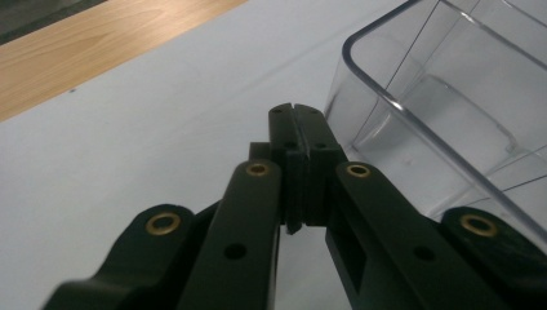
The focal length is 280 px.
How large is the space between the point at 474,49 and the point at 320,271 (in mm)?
195

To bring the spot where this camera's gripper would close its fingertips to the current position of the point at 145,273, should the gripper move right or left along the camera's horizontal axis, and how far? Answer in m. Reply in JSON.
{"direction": "left", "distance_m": 0.029}

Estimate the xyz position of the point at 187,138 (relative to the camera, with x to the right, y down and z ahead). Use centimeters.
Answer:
(-5.2, -1.0, 17.0)

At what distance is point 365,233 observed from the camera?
0.064 m

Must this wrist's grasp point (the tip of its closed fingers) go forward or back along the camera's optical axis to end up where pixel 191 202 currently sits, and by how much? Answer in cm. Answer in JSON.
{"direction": "forward", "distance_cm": 4.6}

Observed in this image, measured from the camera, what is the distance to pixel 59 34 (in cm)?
23.3

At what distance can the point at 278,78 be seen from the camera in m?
0.189

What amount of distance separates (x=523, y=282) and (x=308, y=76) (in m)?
0.160

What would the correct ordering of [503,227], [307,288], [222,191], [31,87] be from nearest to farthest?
[503,227], [307,288], [222,191], [31,87]

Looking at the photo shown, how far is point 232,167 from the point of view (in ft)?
0.533

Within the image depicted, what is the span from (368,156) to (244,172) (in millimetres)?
111

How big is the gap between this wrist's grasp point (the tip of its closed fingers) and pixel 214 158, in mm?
70

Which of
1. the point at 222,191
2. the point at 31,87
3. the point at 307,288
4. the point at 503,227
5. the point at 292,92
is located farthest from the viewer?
the point at 31,87

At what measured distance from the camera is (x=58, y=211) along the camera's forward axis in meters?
0.151

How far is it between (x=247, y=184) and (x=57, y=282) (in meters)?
0.128

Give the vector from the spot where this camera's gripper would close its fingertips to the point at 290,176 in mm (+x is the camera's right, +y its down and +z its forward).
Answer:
(1, 11, -18)

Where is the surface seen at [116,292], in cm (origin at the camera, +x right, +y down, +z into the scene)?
(-2.5, 2.2, 4.4)

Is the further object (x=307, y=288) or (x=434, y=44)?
(x=434, y=44)

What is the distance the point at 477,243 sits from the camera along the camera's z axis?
0.196 feet

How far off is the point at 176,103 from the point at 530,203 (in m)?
0.218

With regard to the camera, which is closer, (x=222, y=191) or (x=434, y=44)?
(x=222, y=191)

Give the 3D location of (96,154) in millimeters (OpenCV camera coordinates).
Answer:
(-105, 0, 165)

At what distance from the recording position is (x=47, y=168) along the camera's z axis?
16.1cm

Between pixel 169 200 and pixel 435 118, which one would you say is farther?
pixel 435 118

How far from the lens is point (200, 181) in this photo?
0.521ft

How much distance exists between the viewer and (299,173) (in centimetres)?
9.0

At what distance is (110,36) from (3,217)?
156 mm
